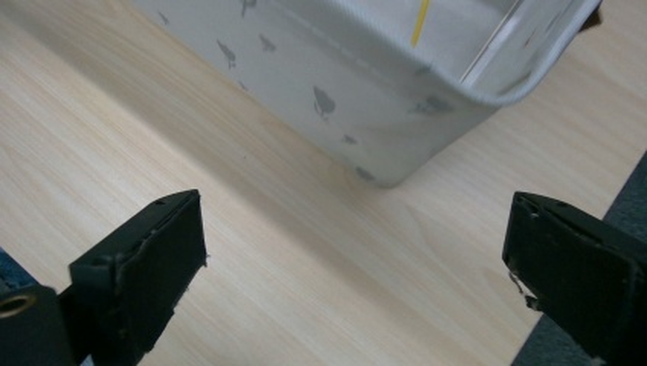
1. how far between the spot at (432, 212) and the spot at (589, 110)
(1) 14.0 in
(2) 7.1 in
(2) 7.1 in
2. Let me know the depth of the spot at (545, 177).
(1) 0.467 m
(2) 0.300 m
(2) 0.300 m
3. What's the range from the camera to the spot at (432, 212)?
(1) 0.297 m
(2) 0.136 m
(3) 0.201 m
(1) 0.297 m
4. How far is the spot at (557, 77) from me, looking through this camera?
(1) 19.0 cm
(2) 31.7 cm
(2) 31.7 cm
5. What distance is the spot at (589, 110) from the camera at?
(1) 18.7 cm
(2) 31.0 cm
(2) 31.0 cm
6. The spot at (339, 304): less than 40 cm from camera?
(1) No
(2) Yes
(2) Yes
